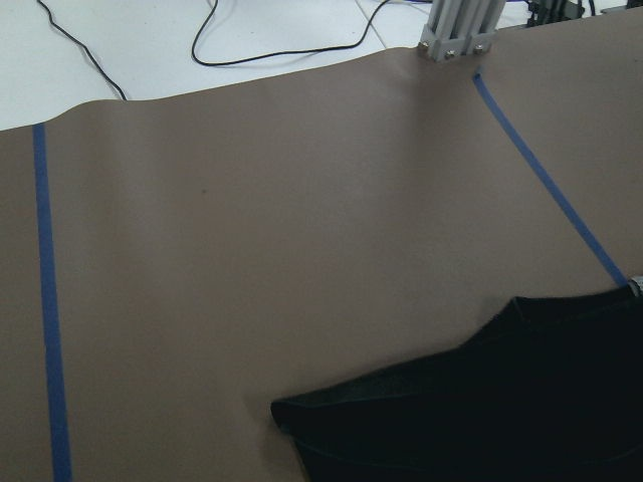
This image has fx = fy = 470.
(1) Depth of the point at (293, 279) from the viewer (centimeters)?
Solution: Somewhere near 34.0 cm.
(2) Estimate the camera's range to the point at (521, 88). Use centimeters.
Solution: Close to 45.4 cm.
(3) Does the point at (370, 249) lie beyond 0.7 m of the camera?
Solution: no
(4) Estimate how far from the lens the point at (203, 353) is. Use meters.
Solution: It's 0.309 m away.
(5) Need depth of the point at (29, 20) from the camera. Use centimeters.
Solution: Depth: 64.3 cm.
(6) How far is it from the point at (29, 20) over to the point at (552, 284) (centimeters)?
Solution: Somewhere around 73.2 cm.
